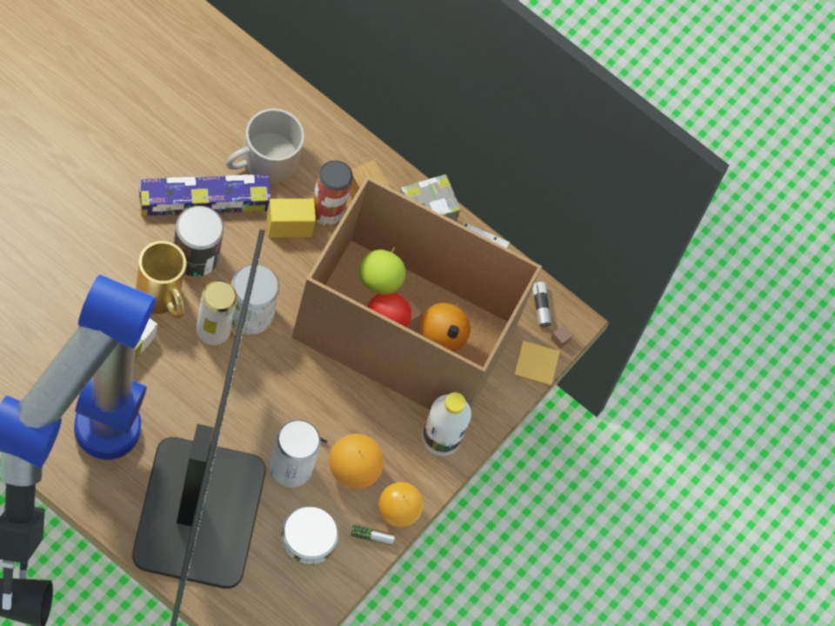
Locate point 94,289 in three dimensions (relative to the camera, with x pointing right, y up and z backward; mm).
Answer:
(-441, 31, -4136)

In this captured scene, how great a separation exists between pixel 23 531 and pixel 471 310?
89.0cm

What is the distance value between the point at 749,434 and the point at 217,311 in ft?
4.496

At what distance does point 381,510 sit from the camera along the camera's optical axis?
4596 mm

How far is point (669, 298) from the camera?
5.676 metres

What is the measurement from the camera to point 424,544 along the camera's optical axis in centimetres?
540.7

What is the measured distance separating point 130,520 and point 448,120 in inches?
38.24

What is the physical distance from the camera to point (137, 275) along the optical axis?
465.7cm

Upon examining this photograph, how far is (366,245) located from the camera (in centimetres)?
480.0

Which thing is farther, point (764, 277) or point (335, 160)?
point (764, 277)

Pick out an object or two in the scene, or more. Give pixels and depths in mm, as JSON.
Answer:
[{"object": "monitor", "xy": [222, 501], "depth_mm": 4594}]

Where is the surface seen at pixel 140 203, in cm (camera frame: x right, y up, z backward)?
(-43.6, 17.2, -477.7)

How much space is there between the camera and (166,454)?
461.2cm

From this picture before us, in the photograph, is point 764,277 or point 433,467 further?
point 764,277

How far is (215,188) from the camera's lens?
4.774 meters

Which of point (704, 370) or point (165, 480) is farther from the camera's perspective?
point (704, 370)

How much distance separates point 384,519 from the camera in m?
4.604

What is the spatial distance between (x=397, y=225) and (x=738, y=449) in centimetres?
114.1
